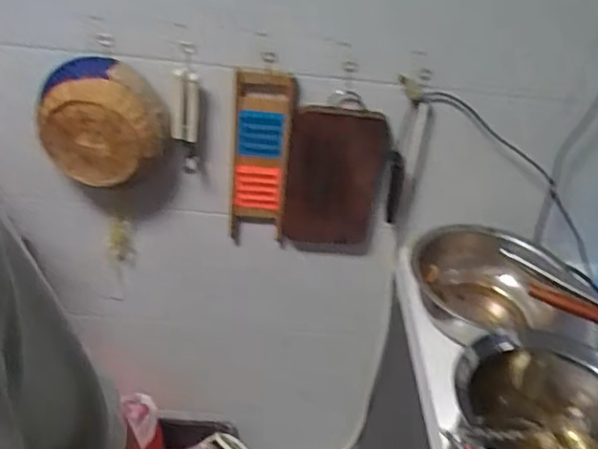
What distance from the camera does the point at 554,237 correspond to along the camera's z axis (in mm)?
1238

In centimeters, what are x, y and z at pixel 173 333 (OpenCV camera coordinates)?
(-29.0, 25.2, 145.3)

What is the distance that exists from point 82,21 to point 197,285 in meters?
0.583

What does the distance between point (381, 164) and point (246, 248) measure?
13.22 inches

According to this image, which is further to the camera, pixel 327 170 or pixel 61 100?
pixel 327 170

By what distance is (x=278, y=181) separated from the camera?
3.868 feet

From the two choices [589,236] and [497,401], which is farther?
[589,236]

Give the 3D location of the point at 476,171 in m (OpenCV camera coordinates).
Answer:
(0.333, -0.100, 1.181)

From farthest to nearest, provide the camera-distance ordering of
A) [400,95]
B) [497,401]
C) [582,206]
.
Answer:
[582,206]
[400,95]
[497,401]

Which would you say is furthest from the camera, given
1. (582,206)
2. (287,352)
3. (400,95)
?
(287,352)

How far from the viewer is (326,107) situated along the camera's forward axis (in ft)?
3.629

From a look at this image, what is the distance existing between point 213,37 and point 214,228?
1.276 feet

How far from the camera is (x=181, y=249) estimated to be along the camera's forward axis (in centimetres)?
131.6

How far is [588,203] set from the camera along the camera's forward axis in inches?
47.15

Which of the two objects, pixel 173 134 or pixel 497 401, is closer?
pixel 497 401

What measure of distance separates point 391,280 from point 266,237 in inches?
10.73

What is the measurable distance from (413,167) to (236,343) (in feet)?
1.945

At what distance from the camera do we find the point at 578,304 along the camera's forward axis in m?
0.902

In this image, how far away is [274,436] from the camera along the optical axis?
1.599 metres

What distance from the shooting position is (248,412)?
156.9 centimetres

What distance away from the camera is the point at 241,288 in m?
1.364

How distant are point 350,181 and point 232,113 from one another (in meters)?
0.252

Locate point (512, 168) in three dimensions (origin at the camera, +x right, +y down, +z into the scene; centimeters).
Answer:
(39.7, -10.4, 117.1)
